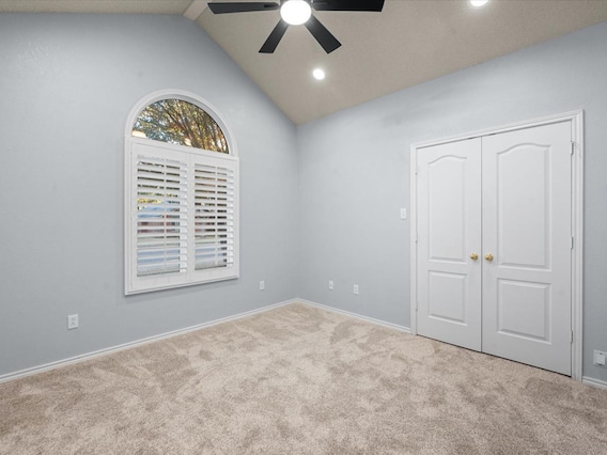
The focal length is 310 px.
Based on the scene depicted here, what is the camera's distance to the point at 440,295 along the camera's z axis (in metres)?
3.28

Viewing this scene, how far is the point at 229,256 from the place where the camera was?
3941 mm

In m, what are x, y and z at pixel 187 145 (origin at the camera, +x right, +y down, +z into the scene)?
(-1.37, -0.96, 3.58)

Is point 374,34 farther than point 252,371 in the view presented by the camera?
Yes

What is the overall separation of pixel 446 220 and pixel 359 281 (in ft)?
4.37

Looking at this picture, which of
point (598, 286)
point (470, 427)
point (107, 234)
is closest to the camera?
point (470, 427)

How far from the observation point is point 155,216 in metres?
3.22

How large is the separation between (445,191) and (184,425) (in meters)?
3.05

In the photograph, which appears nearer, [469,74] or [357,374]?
[357,374]

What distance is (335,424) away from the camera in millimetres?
1925

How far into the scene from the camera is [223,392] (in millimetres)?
2277

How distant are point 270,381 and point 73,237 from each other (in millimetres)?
2182

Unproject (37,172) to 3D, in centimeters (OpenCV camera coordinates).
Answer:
(-228, -47, 258)

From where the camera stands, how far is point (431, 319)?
11.0ft

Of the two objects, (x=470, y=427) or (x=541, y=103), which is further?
(x=541, y=103)

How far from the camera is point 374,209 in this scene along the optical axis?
3.83 m

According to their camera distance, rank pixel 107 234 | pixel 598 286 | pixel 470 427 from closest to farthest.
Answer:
pixel 470 427 < pixel 598 286 < pixel 107 234

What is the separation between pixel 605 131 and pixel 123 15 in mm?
4420

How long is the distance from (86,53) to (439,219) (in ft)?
12.5

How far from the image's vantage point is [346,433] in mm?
1849

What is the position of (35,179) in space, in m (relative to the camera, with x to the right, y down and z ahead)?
(-2.29, -0.41, 2.57)

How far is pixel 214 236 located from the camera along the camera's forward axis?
3.76 meters

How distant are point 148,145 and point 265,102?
1862 mm
